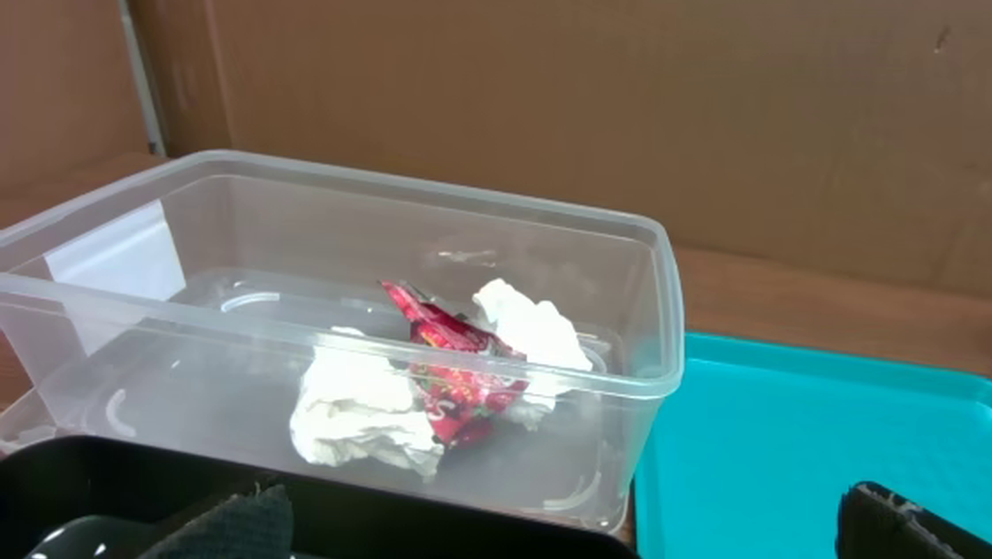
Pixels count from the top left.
Operator question: is the red shiny wrapper at (x=465, y=395) to the gripper's left in this view?
[a] Yes [b] No
Answer: a
How much reach is still needed along the approach axis to get level with the red shiny wrapper at (x=465, y=395)?
[a] 22.4 cm [b] 68.9 cm [c] 39.3 cm [d] 12.8 cm
Answer: d
